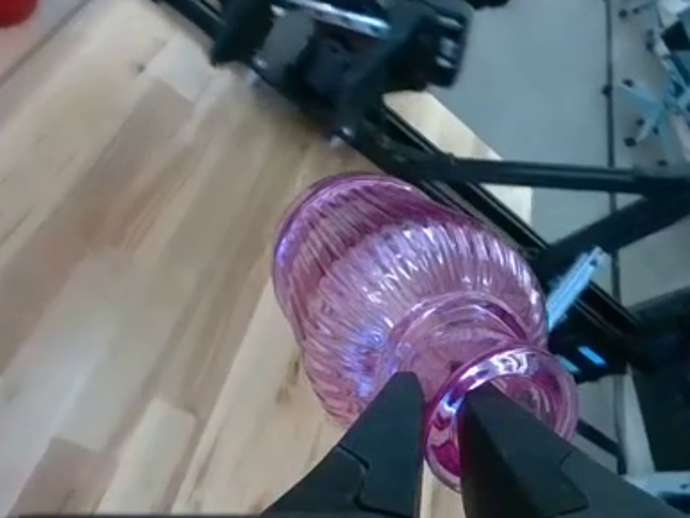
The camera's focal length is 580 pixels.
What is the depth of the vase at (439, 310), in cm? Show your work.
Real size: about 5.7 cm
Endpoints: (307, 370), (530, 270)
Size in the image = sqrt((530 - 307)^2 + (370 - 270)^2) = 244 px
Distance = focal length * real size / size in the image = 580 * 5.7 / 244 = 13.5 cm
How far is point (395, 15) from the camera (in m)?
0.355
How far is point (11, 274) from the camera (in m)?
0.380
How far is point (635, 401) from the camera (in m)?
2.553
